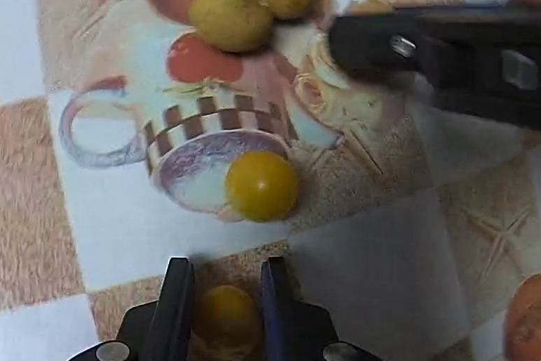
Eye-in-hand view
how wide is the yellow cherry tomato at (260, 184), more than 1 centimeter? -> Yes
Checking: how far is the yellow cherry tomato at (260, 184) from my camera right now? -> 12.3 centimeters
